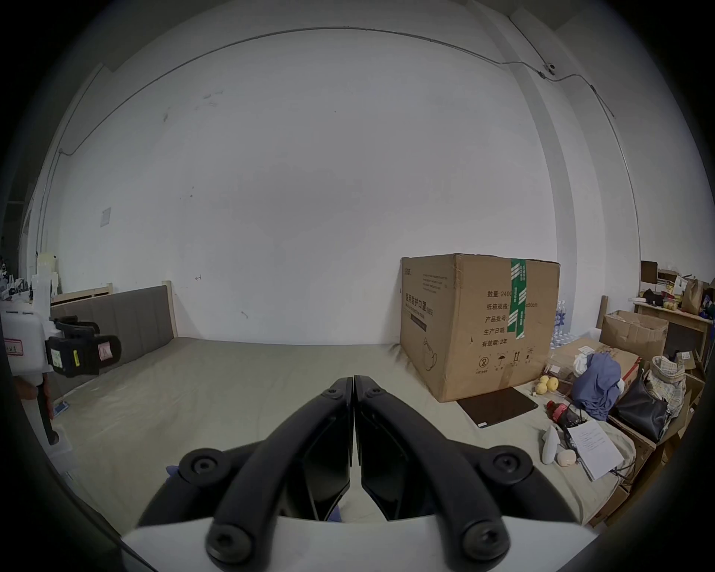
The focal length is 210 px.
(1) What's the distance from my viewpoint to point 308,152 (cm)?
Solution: 106.2 centimeters
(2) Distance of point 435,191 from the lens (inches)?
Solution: 44.9 inches
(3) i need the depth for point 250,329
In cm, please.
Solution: 114.4 centimeters
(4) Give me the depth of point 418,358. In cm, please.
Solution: 87.0 centimeters
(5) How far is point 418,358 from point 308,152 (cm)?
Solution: 124.9 centimeters
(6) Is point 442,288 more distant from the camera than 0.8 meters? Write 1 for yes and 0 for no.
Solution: 0
